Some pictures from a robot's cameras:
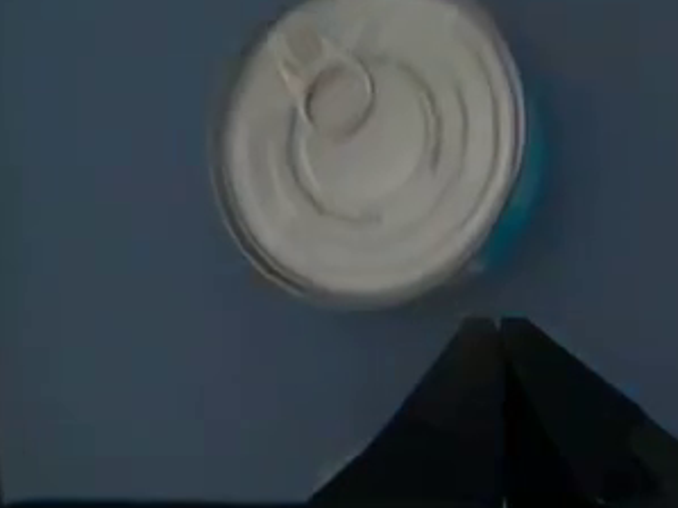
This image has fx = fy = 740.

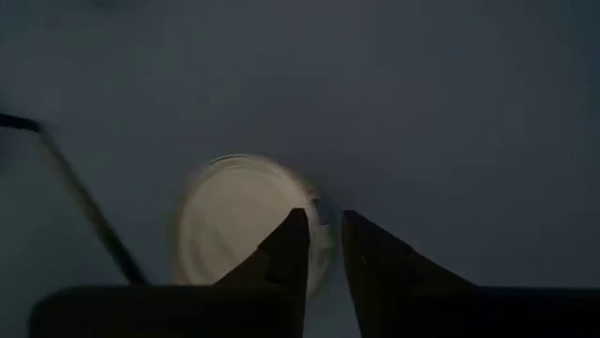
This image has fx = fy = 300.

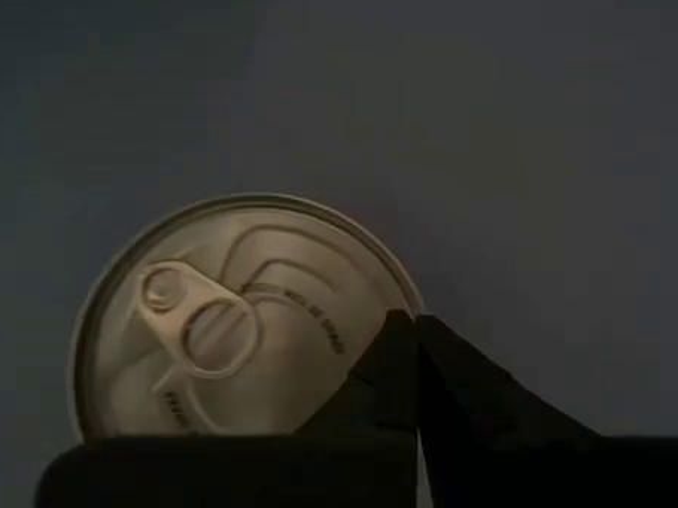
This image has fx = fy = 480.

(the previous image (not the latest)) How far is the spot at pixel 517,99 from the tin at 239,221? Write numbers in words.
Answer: Fourteen centimetres
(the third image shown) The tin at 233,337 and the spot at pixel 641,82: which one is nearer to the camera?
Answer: The tin at 233,337
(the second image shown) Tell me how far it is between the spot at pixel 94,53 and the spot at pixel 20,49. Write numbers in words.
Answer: Ten centimetres
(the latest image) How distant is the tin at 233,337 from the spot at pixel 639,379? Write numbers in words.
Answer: Thirteen centimetres
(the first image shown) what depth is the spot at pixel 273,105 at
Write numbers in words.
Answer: Twenty centimetres
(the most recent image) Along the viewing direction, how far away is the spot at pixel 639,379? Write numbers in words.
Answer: Fifteen centimetres
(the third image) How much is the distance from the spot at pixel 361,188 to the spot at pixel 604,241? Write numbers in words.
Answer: Eight centimetres
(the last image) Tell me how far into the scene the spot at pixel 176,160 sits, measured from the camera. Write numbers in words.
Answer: Sixteen centimetres
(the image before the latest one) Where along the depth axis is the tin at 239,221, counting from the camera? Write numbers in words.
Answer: Fourteen centimetres
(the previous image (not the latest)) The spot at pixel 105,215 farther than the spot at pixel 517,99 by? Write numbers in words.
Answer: Eight centimetres
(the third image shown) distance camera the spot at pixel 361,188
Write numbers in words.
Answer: Sixteen centimetres
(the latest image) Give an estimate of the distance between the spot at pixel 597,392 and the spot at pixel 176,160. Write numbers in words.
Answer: Sixteen centimetres
